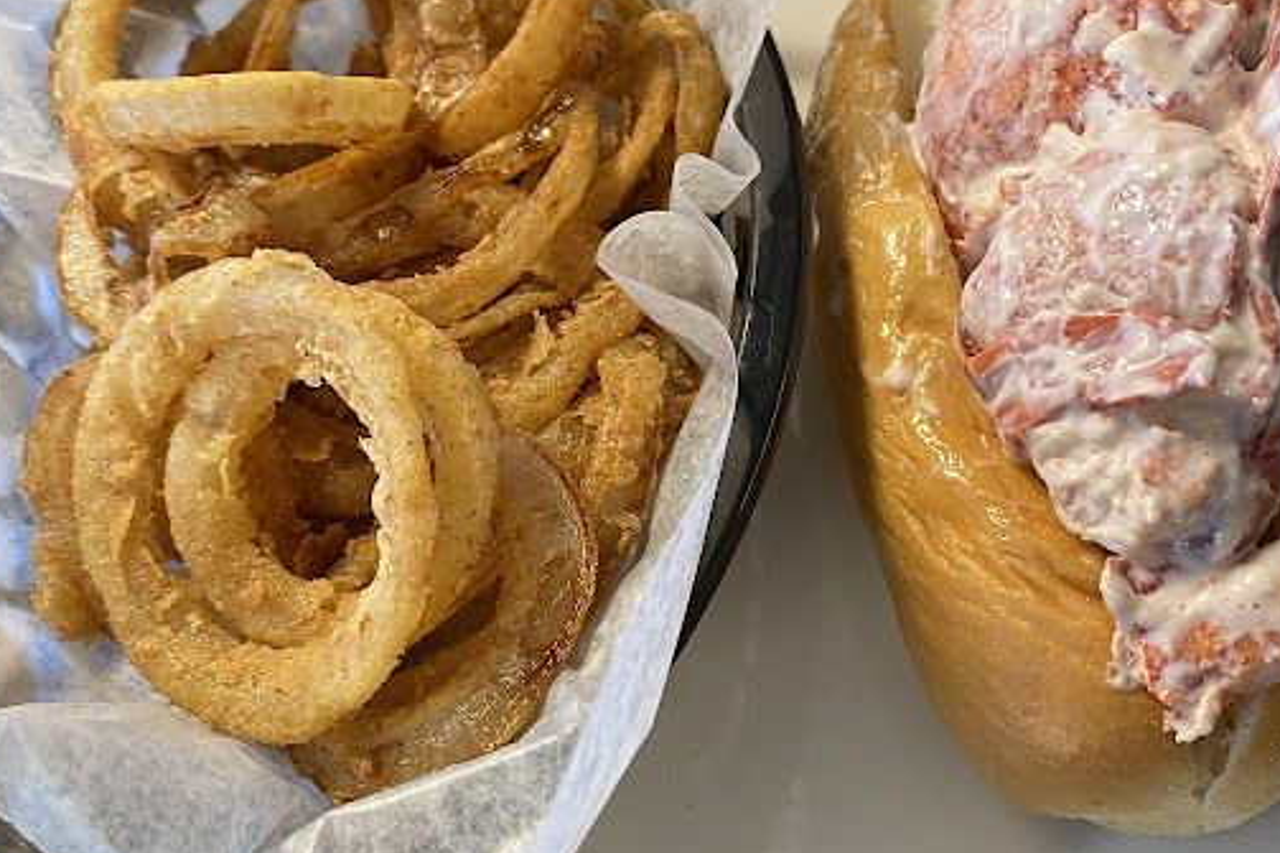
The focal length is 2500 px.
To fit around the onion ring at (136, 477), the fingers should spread 78 mm.
